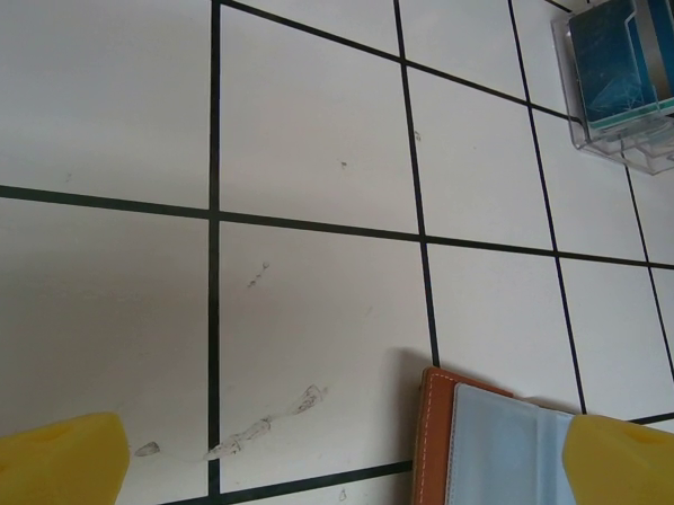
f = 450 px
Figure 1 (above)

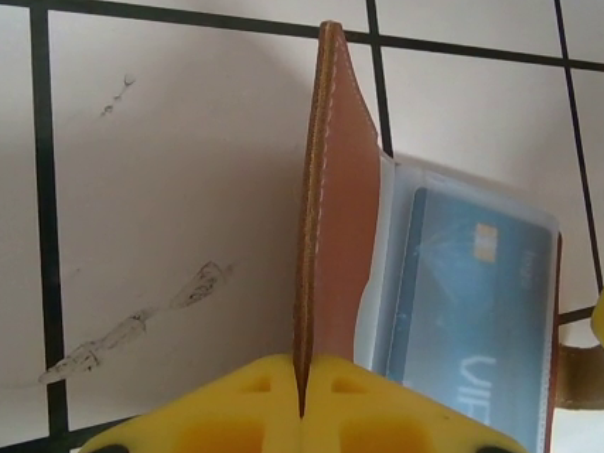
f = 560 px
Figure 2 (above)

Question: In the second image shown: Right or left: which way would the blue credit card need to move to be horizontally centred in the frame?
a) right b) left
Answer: b

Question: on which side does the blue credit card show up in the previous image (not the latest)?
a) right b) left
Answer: a

